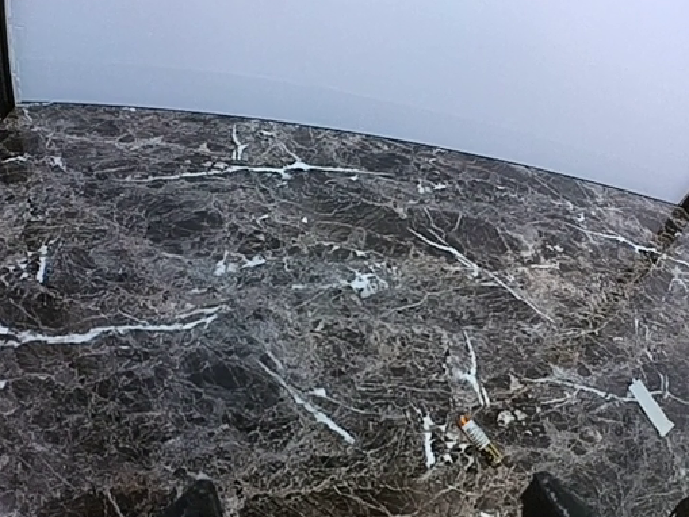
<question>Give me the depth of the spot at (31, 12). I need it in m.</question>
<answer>0.398 meters.</answer>
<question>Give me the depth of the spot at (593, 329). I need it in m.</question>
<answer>0.421 meters.</answer>
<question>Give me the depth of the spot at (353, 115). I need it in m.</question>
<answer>0.570 meters.</answer>
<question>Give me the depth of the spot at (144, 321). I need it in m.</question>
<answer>0.309 meters.</answer>
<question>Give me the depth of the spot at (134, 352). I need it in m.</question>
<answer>0.290 meters.</answer>
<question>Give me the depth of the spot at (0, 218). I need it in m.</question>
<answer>0.330 meters.</answer>
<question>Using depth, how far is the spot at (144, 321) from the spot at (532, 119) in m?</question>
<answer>0.560 meters.</answer>
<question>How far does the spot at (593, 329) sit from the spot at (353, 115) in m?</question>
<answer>0.380 meters.</answer>
